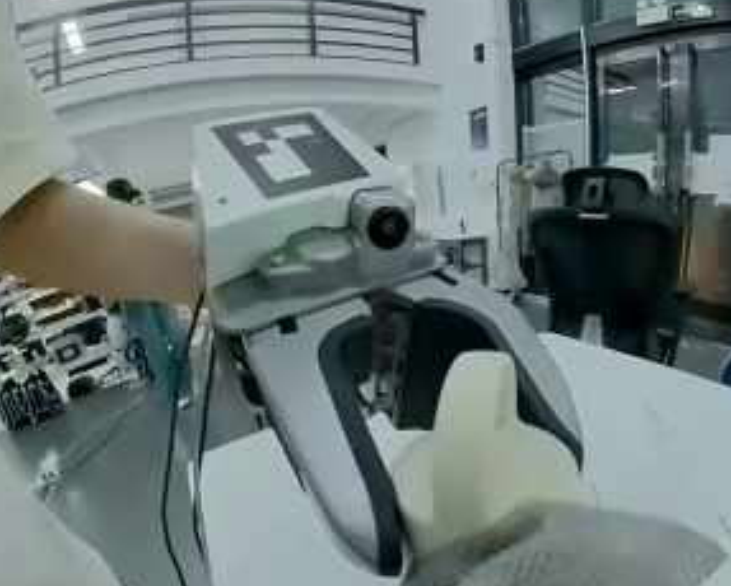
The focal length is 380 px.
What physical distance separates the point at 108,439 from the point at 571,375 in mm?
2963

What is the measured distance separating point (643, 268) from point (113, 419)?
3.446m

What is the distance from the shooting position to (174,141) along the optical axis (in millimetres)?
4091

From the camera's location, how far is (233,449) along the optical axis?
497 millimetres

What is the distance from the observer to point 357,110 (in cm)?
472.4

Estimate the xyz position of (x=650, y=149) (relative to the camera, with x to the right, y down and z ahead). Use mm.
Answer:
(2266, -1388, 2755)

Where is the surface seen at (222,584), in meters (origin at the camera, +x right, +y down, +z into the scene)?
(-0.138, 0.234, 0.268)

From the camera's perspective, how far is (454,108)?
448.1 cm

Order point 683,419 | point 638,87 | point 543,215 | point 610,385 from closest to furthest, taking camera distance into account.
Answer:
point 683,419 → point 610,385 → point 543,215 → point 638,87

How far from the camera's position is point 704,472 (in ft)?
0.866

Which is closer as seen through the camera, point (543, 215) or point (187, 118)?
point (543, 215)

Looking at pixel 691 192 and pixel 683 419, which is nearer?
pixel 683 419

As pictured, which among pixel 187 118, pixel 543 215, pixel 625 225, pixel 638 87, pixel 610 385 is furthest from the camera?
pixel 187 118

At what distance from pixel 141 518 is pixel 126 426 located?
1241 mm

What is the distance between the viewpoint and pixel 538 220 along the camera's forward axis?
1.293 m

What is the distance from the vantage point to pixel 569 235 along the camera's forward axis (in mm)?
1213

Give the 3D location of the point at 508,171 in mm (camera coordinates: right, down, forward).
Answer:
(1347, -1261, 3749)

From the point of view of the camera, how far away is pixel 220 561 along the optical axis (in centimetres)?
29.6

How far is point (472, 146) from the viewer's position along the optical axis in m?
4.335

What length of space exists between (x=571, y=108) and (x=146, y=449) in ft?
14.666

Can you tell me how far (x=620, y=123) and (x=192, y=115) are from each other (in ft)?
12.856

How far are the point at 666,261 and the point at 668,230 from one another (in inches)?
4.36

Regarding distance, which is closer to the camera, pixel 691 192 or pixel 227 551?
pixel 227 551
